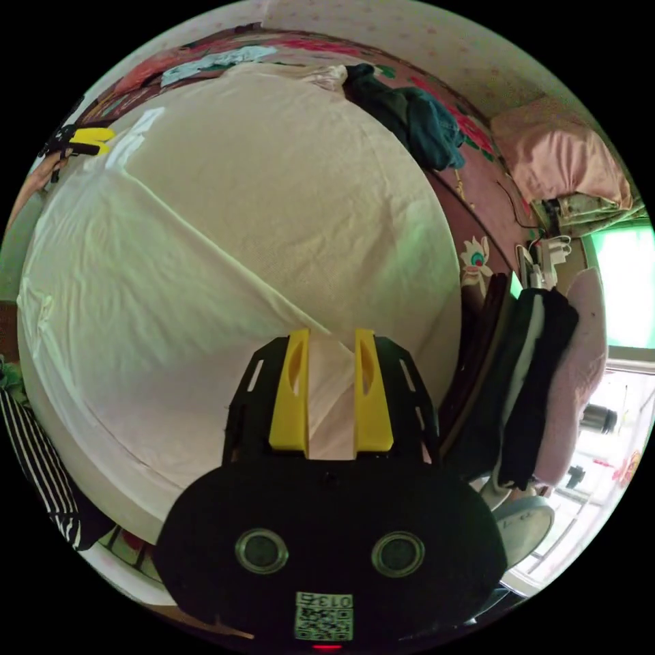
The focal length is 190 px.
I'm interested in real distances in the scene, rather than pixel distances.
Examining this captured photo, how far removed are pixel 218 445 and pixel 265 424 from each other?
15.6 centimetres

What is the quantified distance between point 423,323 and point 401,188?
0.180 metres

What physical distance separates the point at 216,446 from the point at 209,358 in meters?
0.095

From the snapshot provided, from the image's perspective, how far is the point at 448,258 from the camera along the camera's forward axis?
219mm

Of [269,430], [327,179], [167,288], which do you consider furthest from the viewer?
[327,179]

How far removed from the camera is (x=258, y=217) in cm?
16.4

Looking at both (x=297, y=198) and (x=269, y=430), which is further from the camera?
(x=297, y=198)

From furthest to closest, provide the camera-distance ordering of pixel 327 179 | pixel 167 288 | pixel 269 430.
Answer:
pixel 327 179, pixel 167 288, pixel 269 430

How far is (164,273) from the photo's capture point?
0.471 ft

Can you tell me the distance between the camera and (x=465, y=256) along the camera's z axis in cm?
31.0

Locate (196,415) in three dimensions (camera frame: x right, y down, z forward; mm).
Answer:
(-133, 81, 156)

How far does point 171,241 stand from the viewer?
143mm

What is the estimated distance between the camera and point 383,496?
40 mm

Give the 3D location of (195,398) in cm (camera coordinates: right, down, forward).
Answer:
(-13.2, 6.3, 15.5)

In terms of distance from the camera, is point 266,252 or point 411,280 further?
point 411,280

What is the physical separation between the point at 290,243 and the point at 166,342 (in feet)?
0.515

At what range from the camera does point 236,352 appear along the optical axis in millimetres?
165

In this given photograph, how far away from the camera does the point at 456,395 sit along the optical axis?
0.699ft

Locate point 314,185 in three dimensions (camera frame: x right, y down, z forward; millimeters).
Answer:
(-16, -164, 176)

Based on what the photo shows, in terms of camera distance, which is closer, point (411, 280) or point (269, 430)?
point (269, 430)

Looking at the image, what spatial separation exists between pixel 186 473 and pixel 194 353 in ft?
0.480

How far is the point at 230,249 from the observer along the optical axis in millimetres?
159

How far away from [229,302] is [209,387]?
0.083 m
